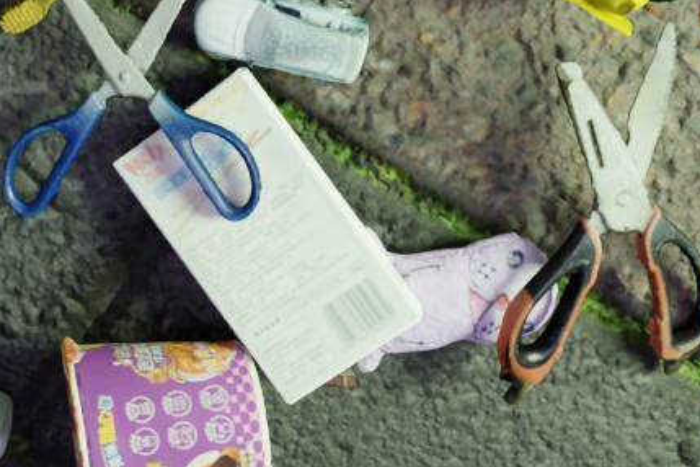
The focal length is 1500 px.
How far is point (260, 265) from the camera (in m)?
0.76
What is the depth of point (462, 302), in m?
0.77
